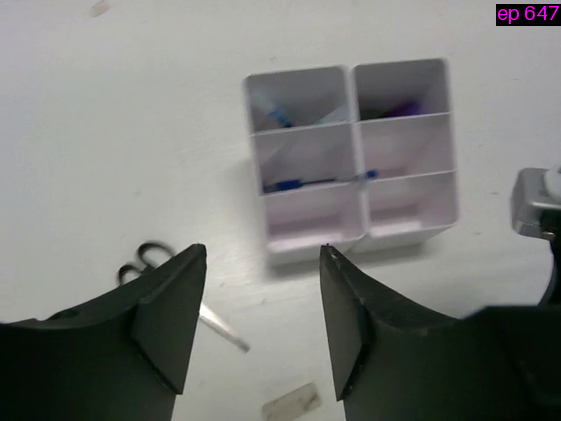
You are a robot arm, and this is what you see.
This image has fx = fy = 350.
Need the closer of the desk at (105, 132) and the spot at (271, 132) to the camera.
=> the spot at (271, 132)
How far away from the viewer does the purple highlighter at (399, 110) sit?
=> 0.378 m
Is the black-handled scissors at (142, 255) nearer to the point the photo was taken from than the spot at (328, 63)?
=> yes
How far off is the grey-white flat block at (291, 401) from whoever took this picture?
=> 0.324 m
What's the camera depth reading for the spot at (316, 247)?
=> 0.323 m
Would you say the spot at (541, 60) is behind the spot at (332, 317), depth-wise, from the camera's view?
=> yes
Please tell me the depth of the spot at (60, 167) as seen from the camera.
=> 0.406 m
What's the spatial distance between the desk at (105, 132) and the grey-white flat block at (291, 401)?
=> 0.374 m
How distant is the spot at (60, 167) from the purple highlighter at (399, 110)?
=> 0.397 m
